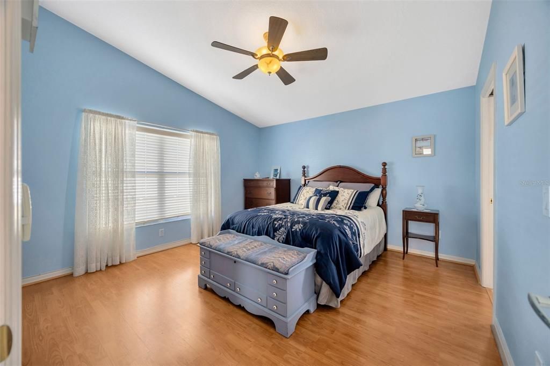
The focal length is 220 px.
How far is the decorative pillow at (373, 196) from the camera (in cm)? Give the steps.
Edges: (377, 187), (370, 207)
True size ≈ 33.3 cm
Size in the image = √((377 - 370)² + (207 - 187)²) = 21 px
Distance = focal length × true size / size in the image = 220 × 33.3 / 21 = 348.9 cm
